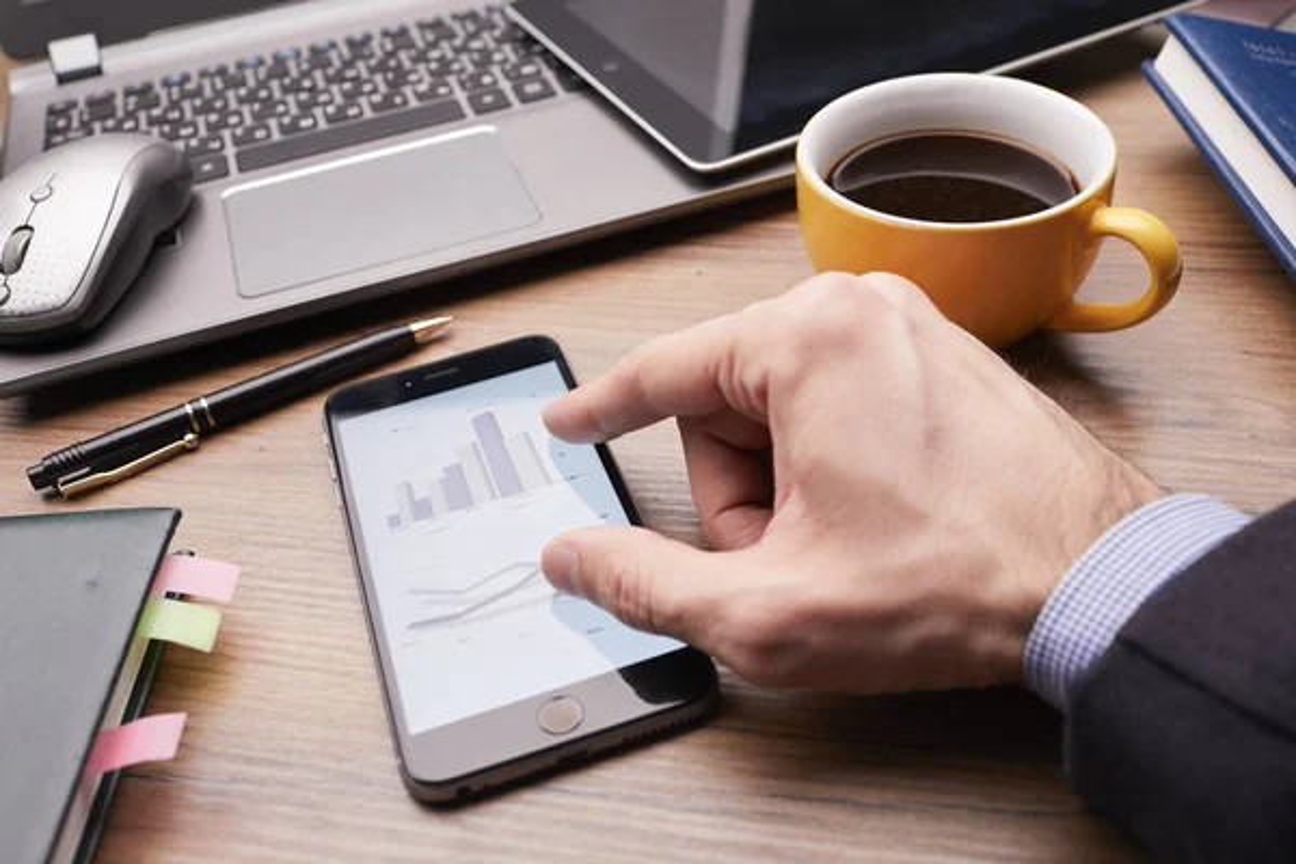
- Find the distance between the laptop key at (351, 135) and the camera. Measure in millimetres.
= 614
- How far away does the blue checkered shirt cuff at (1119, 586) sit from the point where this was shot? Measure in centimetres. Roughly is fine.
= 42
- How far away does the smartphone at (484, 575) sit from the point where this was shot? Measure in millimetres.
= 470
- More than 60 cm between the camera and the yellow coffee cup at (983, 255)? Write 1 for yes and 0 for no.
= 0
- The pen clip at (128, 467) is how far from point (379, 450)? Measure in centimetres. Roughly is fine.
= 7
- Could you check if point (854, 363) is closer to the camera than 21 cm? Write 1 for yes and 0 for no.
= 0
